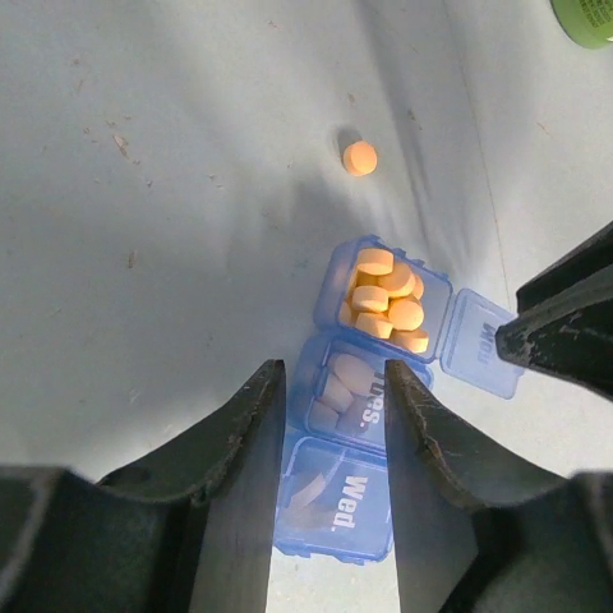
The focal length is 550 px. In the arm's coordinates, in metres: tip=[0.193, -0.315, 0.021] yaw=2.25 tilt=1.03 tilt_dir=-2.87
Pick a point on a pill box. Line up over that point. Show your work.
Pill box: pixel (335, 488)
Where the gripper would land: (335, 377)
Offset right in the image ~ -0.003 m
Offset up in the image ~ -0.029 m
Image right, in the arm's axes = (cos(yaw), sin(yaw)) = (cos(2.25), sin(2.25)) = (-0.628, 0.778)
Image up, in the arm's axes = (-sin(yaw), cos(yaw)) = (-0.778, -0.628)
Move = offset right * image right + offset up * image up = -0.003 * (-0.628, 0.778) + (-0.029) * (-0.778, -0.628) = (0.024, 0.016) m
New position = tip + move = (0.193, -0.315) + (0.024, 0.016) = (0.217, -0.299) m
Length of the move = sqrt(0.024**2 + 0.016**2) = 0.029 m
Already lined up (within 0.02 m)? 0.029 >= 0.02, so no
